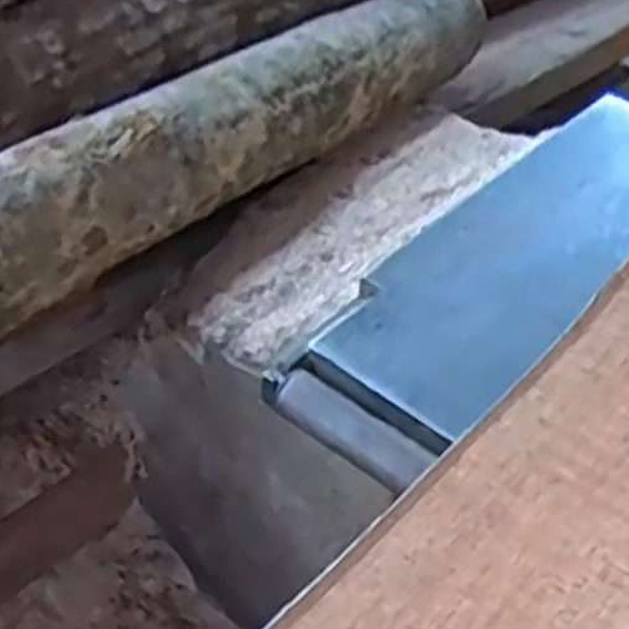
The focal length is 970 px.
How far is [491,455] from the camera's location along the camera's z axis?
2.416ft

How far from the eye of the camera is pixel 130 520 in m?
1.467

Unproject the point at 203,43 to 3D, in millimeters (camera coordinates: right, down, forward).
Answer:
(-145, -342, 1285)

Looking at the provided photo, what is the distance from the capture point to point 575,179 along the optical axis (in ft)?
3.856

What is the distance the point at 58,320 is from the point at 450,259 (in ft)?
1.558

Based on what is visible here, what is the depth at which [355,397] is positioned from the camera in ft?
2.978

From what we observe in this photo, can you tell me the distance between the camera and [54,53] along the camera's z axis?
3.701 ft

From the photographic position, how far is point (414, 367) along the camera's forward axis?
3.068 feet

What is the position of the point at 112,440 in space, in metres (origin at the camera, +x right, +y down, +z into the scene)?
(-0.298, 0.187, 1.394)

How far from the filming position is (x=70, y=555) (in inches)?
55.53

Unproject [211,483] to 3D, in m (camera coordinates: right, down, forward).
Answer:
(-0.141, 0.230, 1.285)

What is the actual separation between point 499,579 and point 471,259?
460 mm

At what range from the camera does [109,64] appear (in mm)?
1188

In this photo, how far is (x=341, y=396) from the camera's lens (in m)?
0.908

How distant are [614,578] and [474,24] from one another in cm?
105.7

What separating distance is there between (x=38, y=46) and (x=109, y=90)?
0.108 m

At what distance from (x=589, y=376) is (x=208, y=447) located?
0.581 meters
